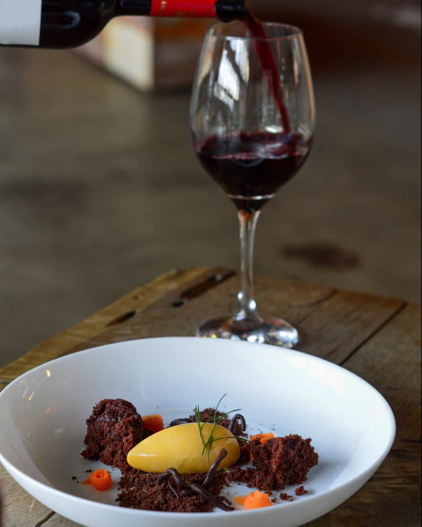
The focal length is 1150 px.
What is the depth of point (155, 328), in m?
0.831
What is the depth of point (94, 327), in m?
0.829
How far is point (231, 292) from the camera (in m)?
0.911
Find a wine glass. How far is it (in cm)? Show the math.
Location: (251, 143)
Edges: (248, 340), (254, 19)
Span in pixels = √((254 − 248)² + (340 − 19)²) = 321 px
Real span ≈ 22.4 cm
Distance = focal length × real span / span in pixels = 1150 × 22.4 / 321 = 80.2 cm
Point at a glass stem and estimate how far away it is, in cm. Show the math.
Location: (246, 268)
Edges: (245, 321), (248, 212)
Span in pixels = √((248 − 245)² + (321 − 212)²) = 109 px
Real span ≈ 7.9 cm
Distance = focal length × real span / span in pixels = 1150 × 7.9 / 109 = 83.3 cm
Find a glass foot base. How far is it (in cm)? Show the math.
Location: (251, 334)
Edges: (198, 327), (297, 334)
Span in pixels = √((297 − 198)² + (334 − 327)²) = 99 px
Real span ≈ 7.1 cm
Distance = focal length × real span / span in pixels = 1150 × 7.1 / 99 = 82.5 cm
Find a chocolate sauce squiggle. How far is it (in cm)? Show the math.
Location: (195, 485)
Edges: (157, 480), (232, 507)
Span in pixels = √((232 − 157)² + (507 − 480)²) = 80 px
Real span ≈ 4.1 cm
Distance = focal length × real span / span in pixels = 1150 × 4.1 / 80 = 58.9 cm
